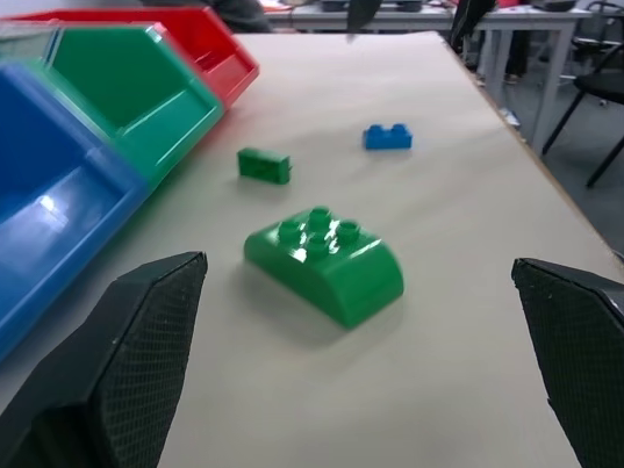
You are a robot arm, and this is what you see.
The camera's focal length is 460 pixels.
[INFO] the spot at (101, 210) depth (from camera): 17.3 cm.
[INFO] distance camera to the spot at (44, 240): 14.8 cm.
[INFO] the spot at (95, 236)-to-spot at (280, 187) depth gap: 10.3 cm.
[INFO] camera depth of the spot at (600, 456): 6.9 cm.
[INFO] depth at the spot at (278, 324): 16.9 cm.
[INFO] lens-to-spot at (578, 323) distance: 7.5 cm.
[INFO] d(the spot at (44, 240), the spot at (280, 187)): 14.0 cm.
